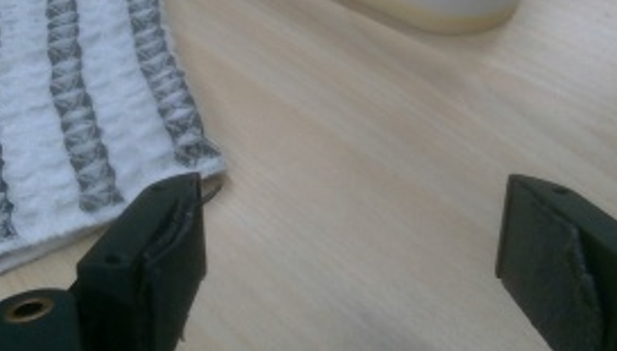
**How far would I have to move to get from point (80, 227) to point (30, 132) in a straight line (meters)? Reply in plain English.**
The segment joining point (80, 227) and point (30, 132) has a length of 0.051 m.

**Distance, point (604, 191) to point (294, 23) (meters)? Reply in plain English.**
A straight line from point (604, 191) to point (294, 23) would be 0.139 m long.

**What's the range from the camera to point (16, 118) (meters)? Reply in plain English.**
Point (16, 118) lies at roughly 0.185 m from the camera.

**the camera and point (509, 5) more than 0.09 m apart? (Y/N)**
Y

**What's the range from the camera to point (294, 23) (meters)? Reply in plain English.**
The distance between the lens and point (294, 23) is 0.218 m.

